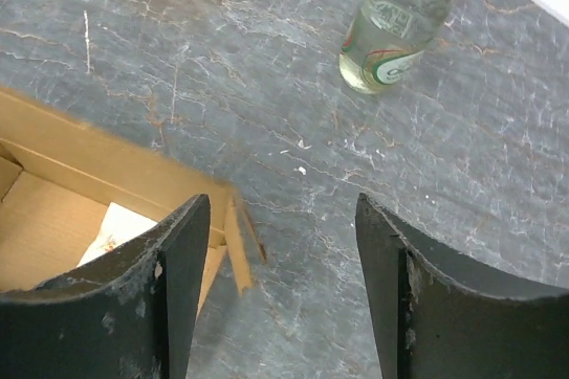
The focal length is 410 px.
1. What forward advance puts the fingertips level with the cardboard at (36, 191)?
Roughly 10 cm
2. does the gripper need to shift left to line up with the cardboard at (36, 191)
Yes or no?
Yes
